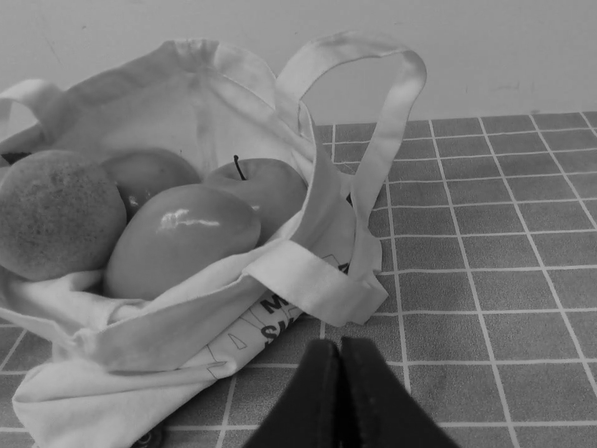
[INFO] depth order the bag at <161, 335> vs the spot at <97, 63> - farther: the spot at <97, 63>
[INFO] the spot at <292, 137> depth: 36 centimeters
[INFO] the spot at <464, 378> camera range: 30 centimeters
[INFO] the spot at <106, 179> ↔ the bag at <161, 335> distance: 9 centimeters
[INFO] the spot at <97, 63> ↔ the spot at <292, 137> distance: 27 centimeters
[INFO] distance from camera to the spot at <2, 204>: 28 centimeters
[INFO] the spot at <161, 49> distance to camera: 36 centimeters
